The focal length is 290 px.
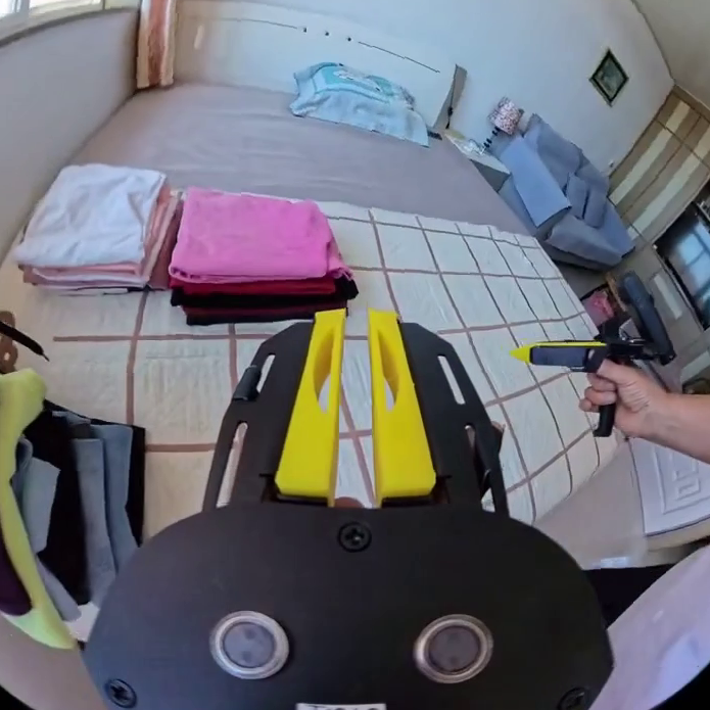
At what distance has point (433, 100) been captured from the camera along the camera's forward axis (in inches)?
67.92

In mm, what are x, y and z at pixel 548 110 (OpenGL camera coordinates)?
(2095, 2452, -1849)

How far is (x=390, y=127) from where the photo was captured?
4.891 ft

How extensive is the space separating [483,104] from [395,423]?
308.6cm

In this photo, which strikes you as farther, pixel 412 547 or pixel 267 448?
pixel 267 448

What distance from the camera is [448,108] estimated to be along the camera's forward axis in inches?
71.58

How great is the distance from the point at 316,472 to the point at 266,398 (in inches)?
1.11

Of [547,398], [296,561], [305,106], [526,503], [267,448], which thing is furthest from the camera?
[305,106]

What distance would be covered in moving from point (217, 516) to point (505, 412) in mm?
585

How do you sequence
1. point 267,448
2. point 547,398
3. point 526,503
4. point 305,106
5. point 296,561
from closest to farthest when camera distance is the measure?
1. point 296,561
2. point 267,448
3. point 526,503
4. point 547,398
5. point 305,106

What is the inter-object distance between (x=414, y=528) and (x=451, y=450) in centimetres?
2.7

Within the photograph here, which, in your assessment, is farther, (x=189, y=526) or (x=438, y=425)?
(x=438, y=425)

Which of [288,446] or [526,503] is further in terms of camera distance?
[526,503]

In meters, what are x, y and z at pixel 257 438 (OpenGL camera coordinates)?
(-0.027, -0.024, -0.075)

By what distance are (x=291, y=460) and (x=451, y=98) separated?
2.88 metres

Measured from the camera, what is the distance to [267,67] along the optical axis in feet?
4.28

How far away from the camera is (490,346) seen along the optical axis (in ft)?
2.03

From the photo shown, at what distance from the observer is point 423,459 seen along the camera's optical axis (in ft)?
0.24

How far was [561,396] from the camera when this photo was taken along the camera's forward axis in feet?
1.99

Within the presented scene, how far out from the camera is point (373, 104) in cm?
136.3

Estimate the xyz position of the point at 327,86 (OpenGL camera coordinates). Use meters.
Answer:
(-0.157, 1.636, -1.246)

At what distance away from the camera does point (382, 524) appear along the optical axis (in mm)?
54

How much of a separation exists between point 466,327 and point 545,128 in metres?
2.92
